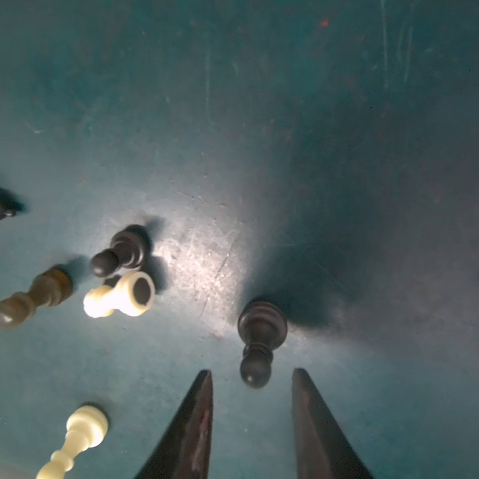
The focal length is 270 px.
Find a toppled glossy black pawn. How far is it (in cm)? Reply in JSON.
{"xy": [260, 332], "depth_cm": 10.5}
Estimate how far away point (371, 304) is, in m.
0.114
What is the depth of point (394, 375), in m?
0.120
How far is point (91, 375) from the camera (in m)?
0.148
